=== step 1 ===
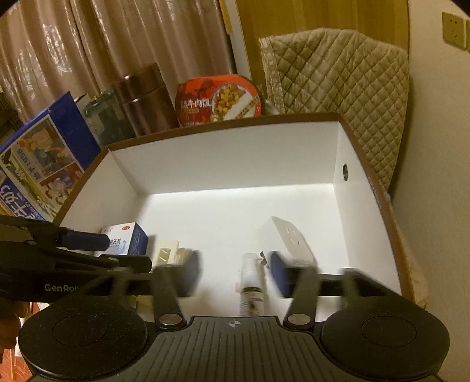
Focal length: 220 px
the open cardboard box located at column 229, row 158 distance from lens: 294 millimetres
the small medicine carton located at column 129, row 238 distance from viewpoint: 262 millimetres
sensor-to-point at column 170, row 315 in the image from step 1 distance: 60 millimetres
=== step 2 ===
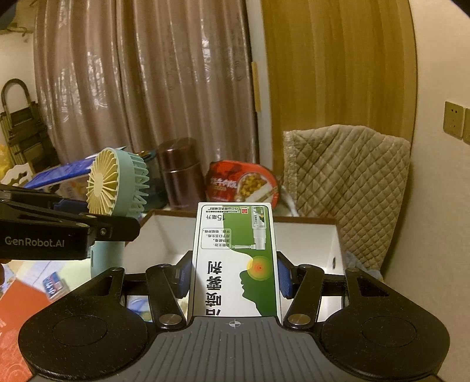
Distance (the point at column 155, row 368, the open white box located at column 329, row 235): 349 millimetres
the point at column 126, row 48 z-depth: 1052 millimetres
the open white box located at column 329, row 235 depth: 339 millimetres
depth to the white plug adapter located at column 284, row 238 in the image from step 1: 214 millimetres
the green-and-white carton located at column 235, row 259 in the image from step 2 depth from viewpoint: 121 millimetres
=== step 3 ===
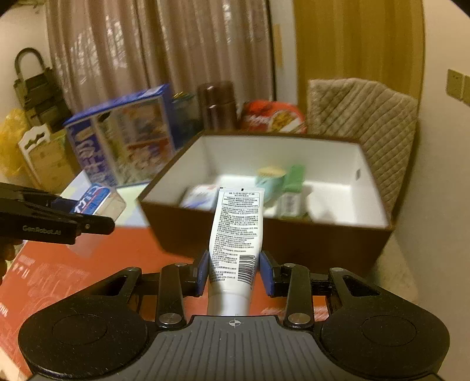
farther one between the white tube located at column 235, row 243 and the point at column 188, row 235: The point at column 188, row 235
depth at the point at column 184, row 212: 272 millimetres
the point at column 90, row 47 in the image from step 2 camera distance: 1035 millimetres
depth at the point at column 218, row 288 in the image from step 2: 111 millimetres
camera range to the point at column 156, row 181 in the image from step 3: 340 millimetres
